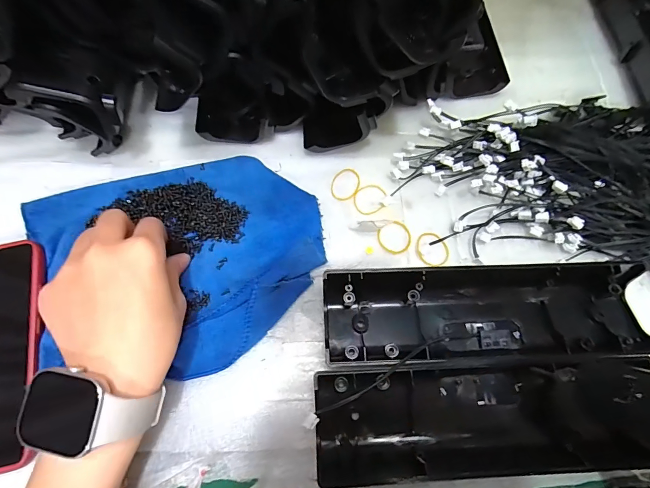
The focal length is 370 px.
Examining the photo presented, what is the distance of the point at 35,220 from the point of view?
308 millimetres

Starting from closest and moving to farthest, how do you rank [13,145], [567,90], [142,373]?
[142,373] < [13,145] < [567,90]

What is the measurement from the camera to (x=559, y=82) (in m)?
0.38

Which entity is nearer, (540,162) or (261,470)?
(261,470)

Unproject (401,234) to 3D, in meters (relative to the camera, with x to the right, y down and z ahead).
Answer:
(0.067, -0.009, 0.322)

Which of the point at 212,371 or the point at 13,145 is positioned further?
the point at 13,145

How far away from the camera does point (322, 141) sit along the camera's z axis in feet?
1.06

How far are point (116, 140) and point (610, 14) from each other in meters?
0.52

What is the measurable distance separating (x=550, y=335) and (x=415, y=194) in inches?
6.23

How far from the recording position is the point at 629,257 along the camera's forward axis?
31.4 cm

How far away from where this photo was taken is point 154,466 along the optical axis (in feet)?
0.86

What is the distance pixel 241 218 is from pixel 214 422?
0.16 m

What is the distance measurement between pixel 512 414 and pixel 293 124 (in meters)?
0.30

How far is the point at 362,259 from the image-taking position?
0.31 meters

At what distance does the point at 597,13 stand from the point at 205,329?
0.53 meters

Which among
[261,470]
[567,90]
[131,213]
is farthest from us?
[567,90]

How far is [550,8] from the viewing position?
0.41 meters

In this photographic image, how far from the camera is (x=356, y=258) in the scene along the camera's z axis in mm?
315

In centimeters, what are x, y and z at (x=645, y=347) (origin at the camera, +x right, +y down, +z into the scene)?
(23.8, 7.7, 27.3)

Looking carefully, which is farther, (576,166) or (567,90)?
(567,90)

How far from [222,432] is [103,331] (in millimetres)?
114

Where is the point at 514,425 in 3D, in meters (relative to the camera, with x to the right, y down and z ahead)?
(0.134, 0.129, 0.261)

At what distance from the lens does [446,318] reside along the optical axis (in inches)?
11.57
